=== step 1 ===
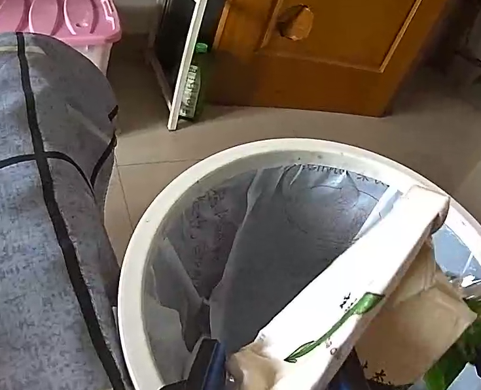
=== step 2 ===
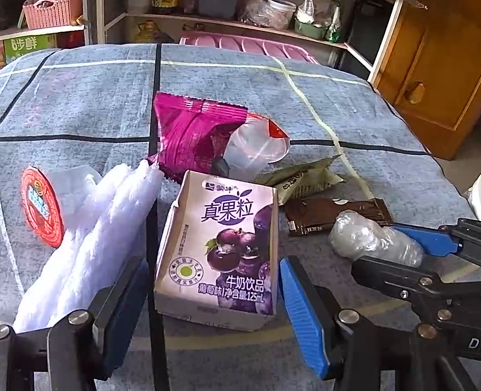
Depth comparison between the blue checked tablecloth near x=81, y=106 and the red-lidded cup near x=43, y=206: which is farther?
blue checked tablecloth
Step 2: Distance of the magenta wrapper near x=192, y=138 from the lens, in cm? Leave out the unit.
15.7
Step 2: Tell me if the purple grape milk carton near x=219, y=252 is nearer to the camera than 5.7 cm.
Nope.
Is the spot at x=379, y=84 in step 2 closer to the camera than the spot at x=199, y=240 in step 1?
Nope.
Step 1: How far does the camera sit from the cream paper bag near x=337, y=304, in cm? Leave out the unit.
10.5
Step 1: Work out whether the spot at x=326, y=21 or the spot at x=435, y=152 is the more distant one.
spot at x=435, y=152
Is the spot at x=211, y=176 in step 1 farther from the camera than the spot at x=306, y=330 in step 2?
Yep.
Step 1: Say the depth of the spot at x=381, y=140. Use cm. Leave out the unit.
144.9
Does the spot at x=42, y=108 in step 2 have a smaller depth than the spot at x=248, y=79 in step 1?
Yep.
